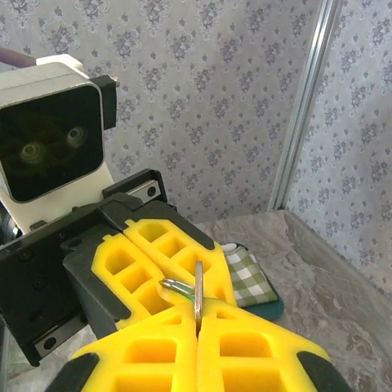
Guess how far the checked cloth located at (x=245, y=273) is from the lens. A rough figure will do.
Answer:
68 centimetres.
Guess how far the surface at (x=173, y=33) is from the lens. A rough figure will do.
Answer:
64 centimetres.
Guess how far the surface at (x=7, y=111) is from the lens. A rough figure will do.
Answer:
10 centimetres.
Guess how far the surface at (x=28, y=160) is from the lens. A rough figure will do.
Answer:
11 centimetres.
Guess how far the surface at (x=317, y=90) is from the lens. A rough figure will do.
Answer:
82 centimetres.
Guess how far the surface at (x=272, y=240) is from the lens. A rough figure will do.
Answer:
82 centimetres.
